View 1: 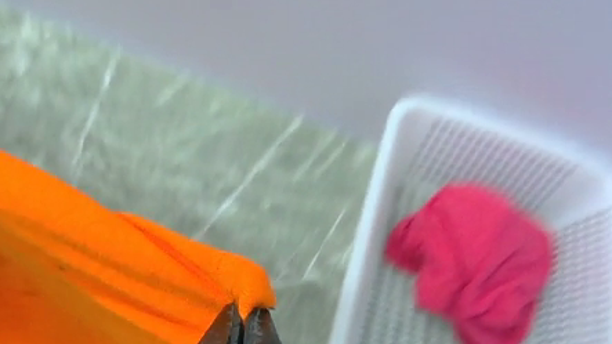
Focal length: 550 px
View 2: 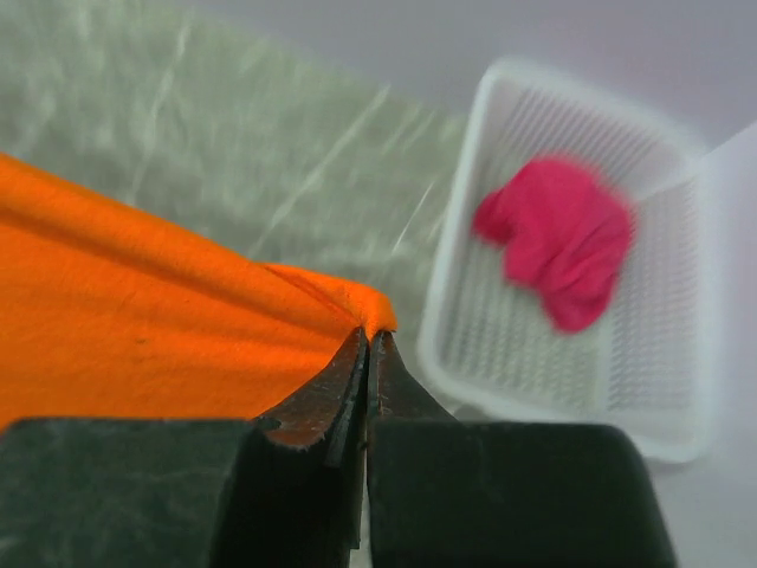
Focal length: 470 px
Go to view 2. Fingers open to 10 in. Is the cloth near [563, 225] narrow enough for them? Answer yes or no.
Yes.
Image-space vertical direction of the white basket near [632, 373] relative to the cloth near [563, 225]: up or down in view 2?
Down.
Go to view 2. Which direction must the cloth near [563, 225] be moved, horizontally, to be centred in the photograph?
Left.
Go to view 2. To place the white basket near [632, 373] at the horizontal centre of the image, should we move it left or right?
Left.
